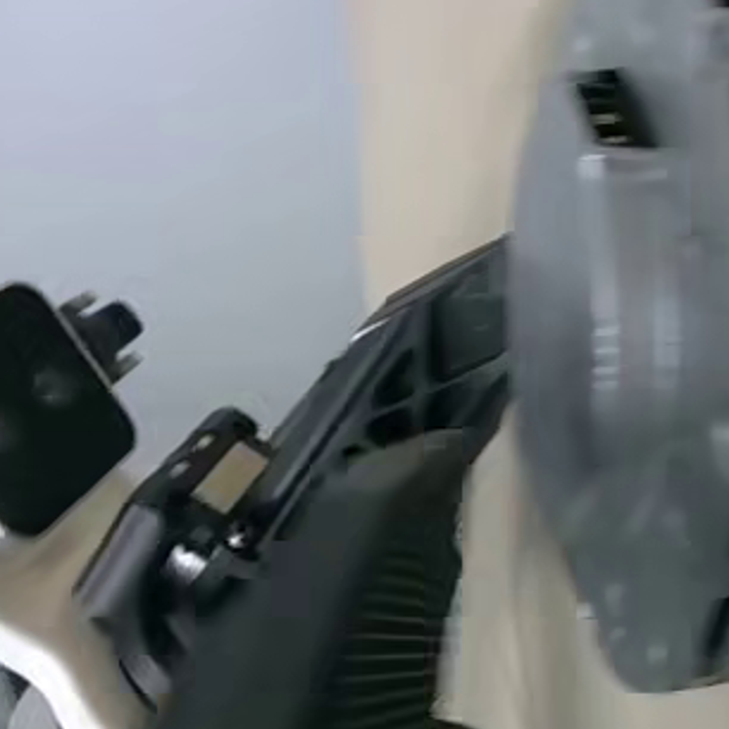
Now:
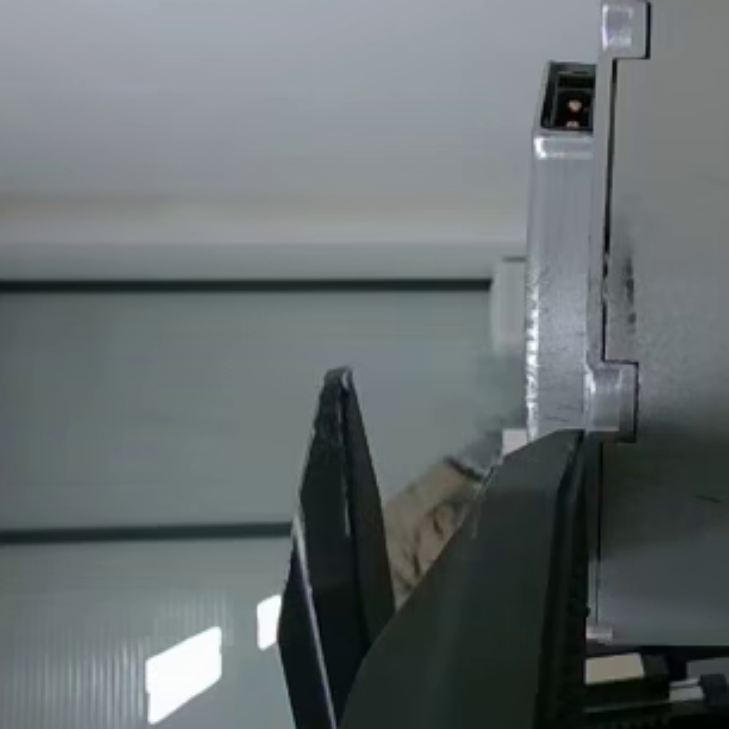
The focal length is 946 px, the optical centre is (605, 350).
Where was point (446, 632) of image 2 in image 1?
on the gripper
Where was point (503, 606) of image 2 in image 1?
on the gripper
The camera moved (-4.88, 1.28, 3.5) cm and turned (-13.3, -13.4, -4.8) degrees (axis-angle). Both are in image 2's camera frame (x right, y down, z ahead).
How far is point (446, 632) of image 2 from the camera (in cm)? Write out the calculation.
Same point in image 1: it moves with the camera, so can't triangulate
Depth by eye ≈ 6.5 cm
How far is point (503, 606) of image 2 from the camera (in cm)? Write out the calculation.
Same point in image 1: it moves with the camera, so can't triangulate
Depth by eye ≈ 6.6 cm
